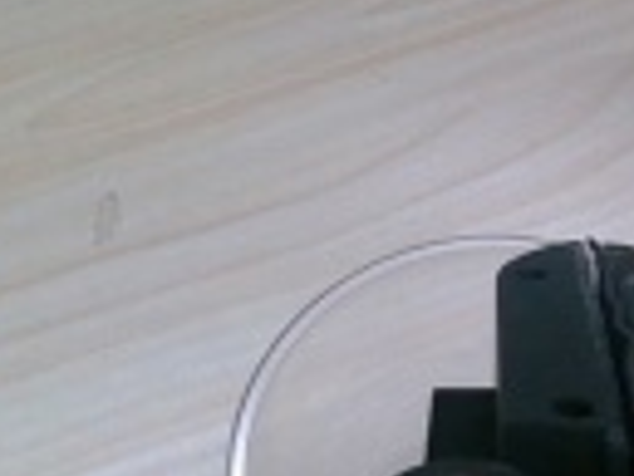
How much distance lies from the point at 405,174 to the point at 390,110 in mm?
24

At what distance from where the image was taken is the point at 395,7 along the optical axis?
326 mm

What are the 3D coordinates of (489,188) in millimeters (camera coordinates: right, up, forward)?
(46, 13, 280)

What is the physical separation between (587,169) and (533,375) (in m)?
0.20

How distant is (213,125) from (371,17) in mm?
61

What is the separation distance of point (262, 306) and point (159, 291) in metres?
0.03

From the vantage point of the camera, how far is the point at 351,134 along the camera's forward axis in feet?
0.97

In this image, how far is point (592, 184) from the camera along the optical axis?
0.915ft

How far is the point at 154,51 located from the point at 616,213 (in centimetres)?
14.0

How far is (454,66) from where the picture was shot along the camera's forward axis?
0.31 metres

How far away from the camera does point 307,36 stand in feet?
1.05

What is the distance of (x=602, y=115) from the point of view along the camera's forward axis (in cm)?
29.3

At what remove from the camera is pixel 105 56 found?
0.32m

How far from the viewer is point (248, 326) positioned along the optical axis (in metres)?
0.26

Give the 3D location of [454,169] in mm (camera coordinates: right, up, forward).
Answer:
(38, 18, 285)

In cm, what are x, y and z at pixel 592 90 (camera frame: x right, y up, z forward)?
(7.9, 4.2, 30.0)

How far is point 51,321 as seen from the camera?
26.6 cm
